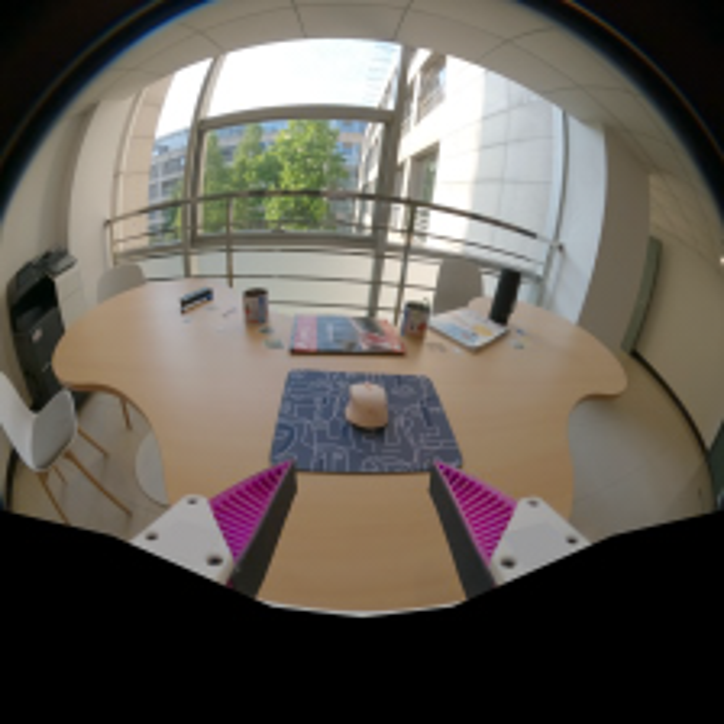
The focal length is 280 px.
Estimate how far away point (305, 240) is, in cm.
194.9
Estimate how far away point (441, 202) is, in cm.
200.3
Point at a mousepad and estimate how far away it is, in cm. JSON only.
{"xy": [311, 431], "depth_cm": 44.5}
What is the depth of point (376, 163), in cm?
168.2
